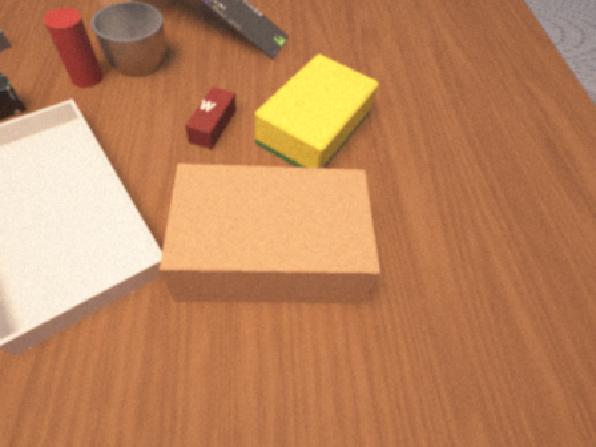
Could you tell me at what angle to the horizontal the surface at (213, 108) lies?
0°

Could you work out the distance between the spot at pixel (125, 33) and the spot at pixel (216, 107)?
14.3 centimetres

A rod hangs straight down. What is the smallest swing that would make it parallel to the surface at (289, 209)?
90°

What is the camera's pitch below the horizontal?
59°

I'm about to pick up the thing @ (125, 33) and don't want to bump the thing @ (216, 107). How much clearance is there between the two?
6.7 centimetres

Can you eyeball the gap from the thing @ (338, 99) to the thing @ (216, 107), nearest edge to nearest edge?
3.0 centimetres

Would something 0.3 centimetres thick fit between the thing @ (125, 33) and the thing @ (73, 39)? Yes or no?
Yes

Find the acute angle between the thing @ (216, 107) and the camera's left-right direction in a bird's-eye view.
71°

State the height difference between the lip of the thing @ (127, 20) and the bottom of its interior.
3.9 centimetres

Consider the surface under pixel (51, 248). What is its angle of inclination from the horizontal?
0°

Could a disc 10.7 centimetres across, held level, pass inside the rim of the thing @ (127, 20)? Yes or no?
No

